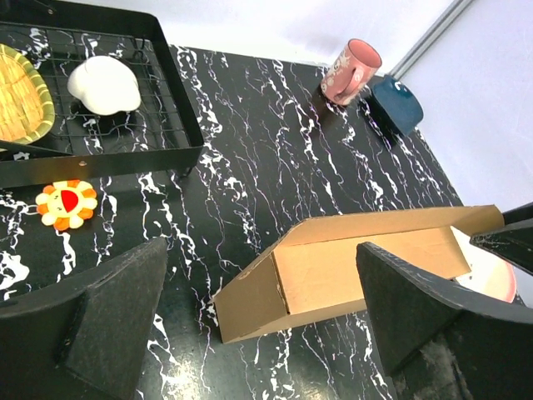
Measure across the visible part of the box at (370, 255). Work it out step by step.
Physical size ≈ 35.1 cm
Edges: (219, 293), (503, 223)
Size in the image = √((503 − 219)² + (293 − 223)²) = 292 px
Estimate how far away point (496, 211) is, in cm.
36.3
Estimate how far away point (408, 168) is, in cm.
74.9
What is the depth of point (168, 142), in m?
0.516
